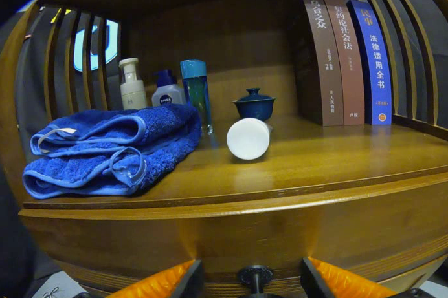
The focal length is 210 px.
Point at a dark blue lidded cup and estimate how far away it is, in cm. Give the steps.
Pixel: (254, 105)
Edges: (234, 101), (273, 106)
Apparent span = sqrt((273 - 234)^2 + (106 - 101)^2) = 39 px
Actual span: about 6.4 cm
Depth = focal length * actual span / apparent span = 210 * 6.4 / 39 = 34.5 cm
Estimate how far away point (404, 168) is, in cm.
13.5
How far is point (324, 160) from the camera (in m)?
0.167
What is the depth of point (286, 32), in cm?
35.4
